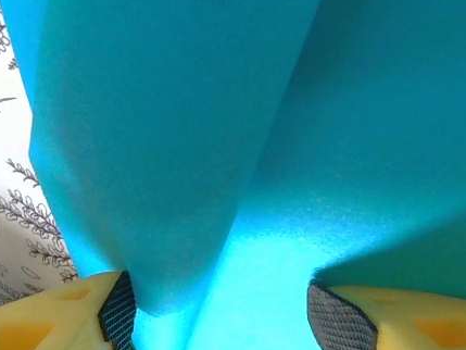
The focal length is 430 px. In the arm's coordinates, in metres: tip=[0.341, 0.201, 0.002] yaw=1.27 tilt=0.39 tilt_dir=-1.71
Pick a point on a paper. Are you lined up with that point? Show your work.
Paper: pixel (208, 84)
Spot straight below the gripper: (239, 285)
Error right in the picture ≈ -0.003 m
Error up in the picture ≈ 0.048 m
Picture right, in the arm's axes = (cos(yaw), sin(yaw)) = (cos(1.27), sin(1.27)) = (0.296, 0.955)
Picture up, in the arm's axes = (-sin(yaw), cos(yaw)) = (-0.955, 0.296)
Move = error right × picture right + error up × picture up = -0.003 × (0.296, 0.955) + 0.048 × (-0.955, 0.296) = (-0.047, 0.011) m
Target = tip + move = (0.341, 0.201) + (-0.047, 0.011) = (0.294, 0.212) m
Length of the move = √((-0.047)² + 0.011²) = 0.048 m
Lined up (within 0.02 m)? 0.048 ≥ 0.02, so no
